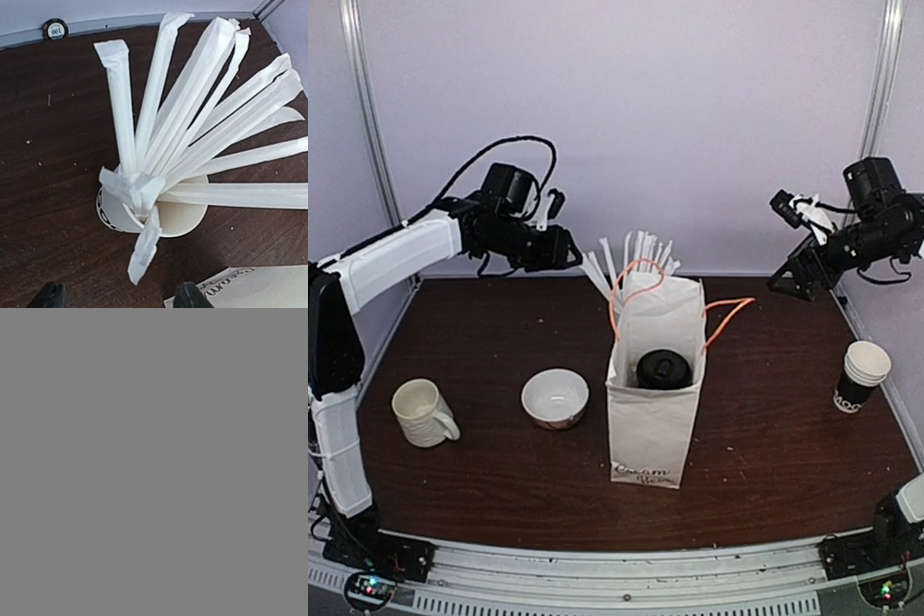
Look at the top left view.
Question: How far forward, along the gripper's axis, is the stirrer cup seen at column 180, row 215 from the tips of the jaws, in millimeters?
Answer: around 147mm

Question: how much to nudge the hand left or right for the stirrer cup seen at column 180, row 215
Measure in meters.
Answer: right: 0.054m

